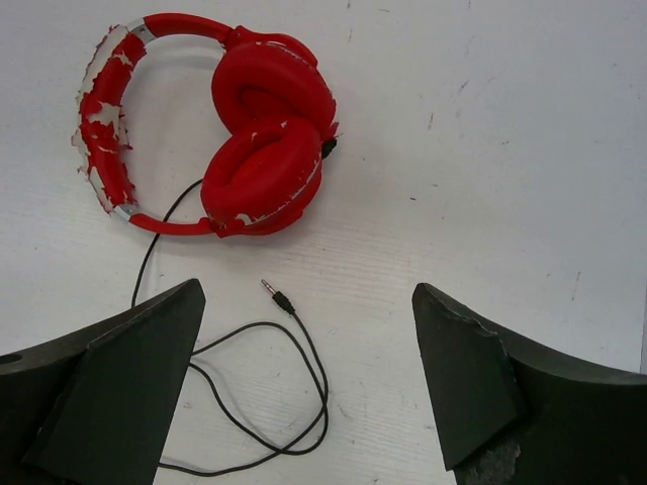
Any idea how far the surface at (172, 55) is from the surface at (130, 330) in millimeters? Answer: ~322 mm
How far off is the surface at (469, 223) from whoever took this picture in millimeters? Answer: ~314 mm
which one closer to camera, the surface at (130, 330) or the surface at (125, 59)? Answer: The surface at (130, 330)
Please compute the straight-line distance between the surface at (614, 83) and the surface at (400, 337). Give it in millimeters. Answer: ~282 mm
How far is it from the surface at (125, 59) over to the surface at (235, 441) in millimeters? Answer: ~296 mm
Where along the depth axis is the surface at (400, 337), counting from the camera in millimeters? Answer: ~301 mm
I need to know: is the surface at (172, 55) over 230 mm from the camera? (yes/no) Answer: Yes
